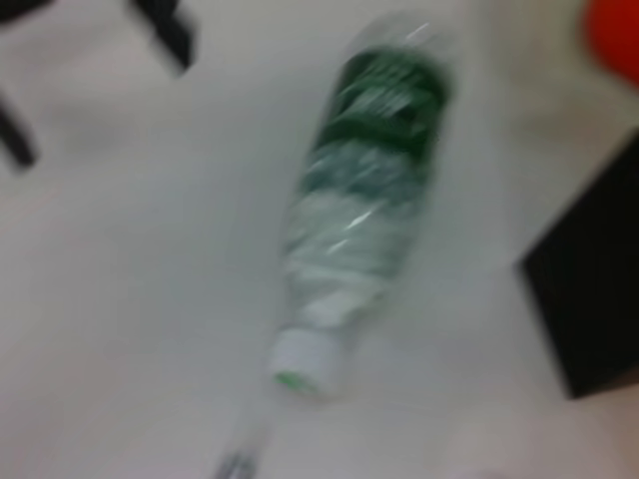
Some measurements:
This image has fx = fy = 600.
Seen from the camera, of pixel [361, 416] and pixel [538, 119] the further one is pixel [538, 119].
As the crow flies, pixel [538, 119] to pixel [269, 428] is 23.1 centimetres.
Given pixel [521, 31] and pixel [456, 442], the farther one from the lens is pixel [521, 31].
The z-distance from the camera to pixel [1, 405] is 26.7 centimetres.
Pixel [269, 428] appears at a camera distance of 27.0 centimetres.
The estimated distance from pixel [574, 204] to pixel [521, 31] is 18.1 centimetres.
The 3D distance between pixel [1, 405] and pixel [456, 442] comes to 20.1 centimetres.
